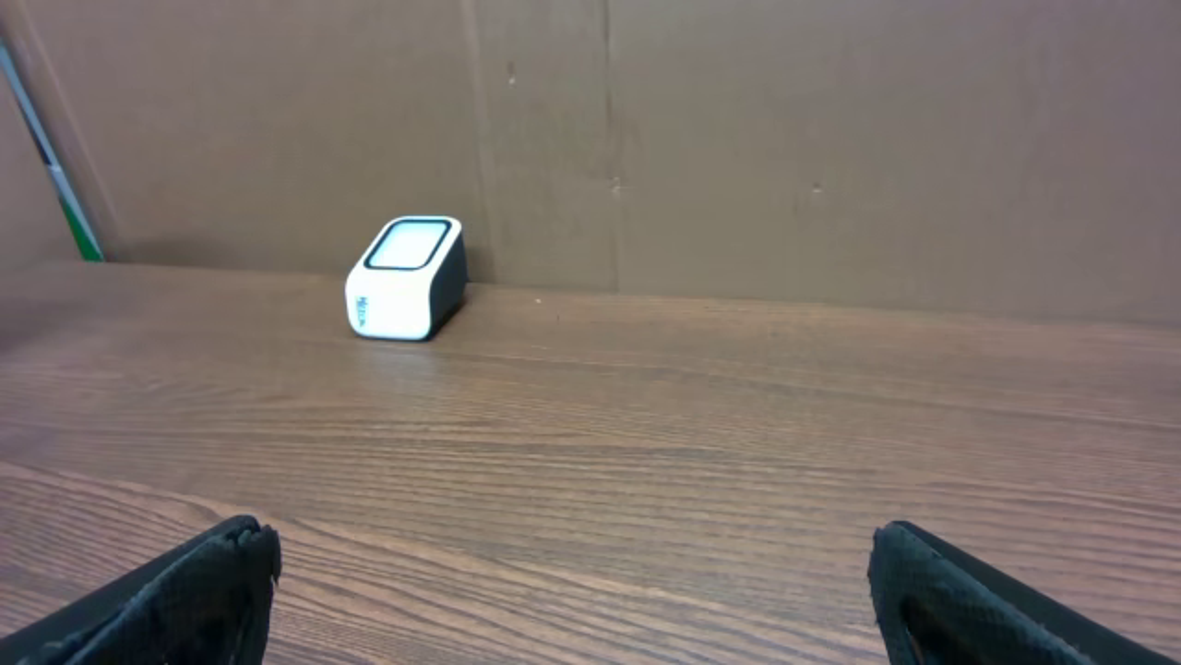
[request] Is the width of the scanner above 19 centimetres?
[reply] No.
[request] Which is the closer of the two, the scanner or the thin green stick?
[reply] The scanner.
